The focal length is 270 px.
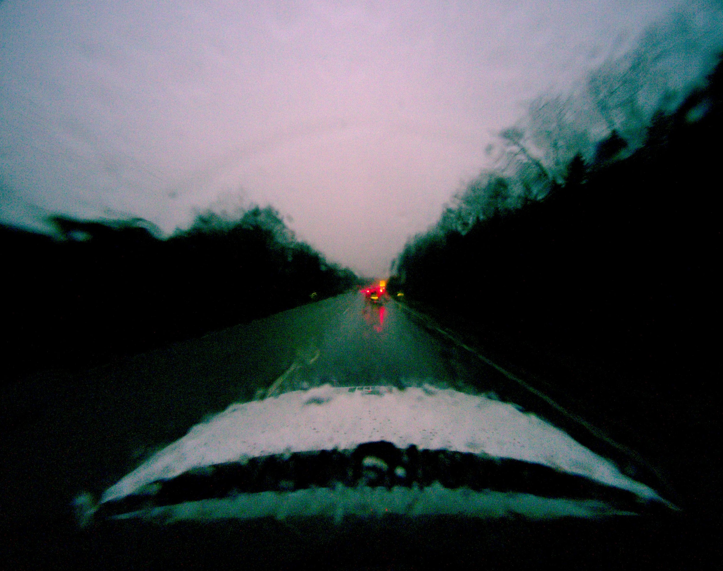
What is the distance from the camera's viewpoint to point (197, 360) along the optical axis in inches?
231

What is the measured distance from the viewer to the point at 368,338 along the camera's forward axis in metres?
7.59

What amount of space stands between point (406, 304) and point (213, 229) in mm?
15735

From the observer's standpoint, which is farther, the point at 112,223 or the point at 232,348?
the point at 112,223

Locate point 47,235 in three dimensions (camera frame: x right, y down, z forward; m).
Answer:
(-12.57, -1.88, 10.65)

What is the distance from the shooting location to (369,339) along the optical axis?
7550 mm

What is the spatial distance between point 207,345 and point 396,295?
23027mm

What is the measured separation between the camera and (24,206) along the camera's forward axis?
8.10m

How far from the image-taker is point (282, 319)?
12.6 metres

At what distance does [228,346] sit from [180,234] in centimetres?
1421

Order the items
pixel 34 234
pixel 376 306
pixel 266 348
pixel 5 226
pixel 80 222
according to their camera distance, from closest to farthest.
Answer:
pixel 266 348, pixel 5 226, pixel 34 234, pixel 80 222, pixel 376 306

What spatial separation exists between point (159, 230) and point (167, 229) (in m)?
3.55

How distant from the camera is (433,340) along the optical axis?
7.39 m

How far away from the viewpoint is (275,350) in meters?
6.42

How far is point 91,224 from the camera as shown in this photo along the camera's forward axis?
13.7 meters

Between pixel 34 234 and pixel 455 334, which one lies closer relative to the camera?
pixel 455 334

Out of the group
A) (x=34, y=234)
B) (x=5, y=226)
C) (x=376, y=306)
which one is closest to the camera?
(x=5, y=226)

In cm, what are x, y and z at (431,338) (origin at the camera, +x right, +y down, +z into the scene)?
(183, 153, 761)

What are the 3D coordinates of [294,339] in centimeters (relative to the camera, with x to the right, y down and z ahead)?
(-204, 157, 770)

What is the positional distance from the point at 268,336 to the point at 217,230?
47.4ft

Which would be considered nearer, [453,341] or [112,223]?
[453,341]

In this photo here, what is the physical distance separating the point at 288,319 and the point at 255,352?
6207 millimetres

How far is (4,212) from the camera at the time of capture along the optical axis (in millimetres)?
7797
